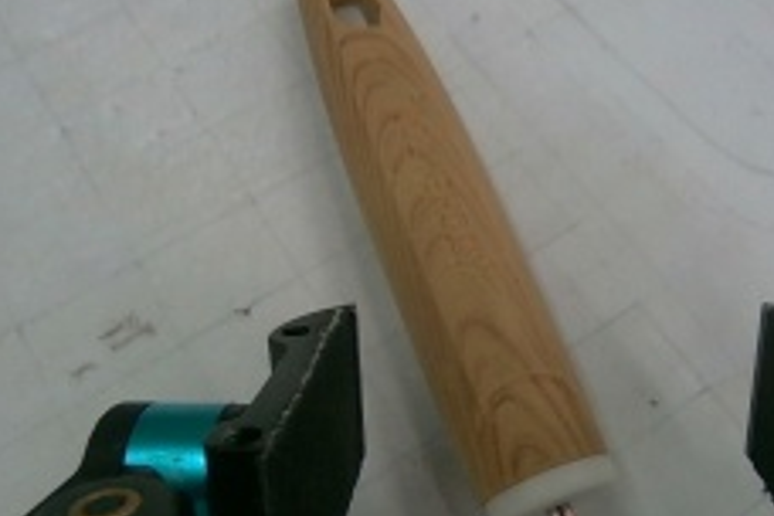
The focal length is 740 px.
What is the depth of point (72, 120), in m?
0.147
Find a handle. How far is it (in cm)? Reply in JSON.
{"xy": [490, 344], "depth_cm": 10.4}
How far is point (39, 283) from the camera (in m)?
0.133
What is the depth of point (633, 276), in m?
0.135
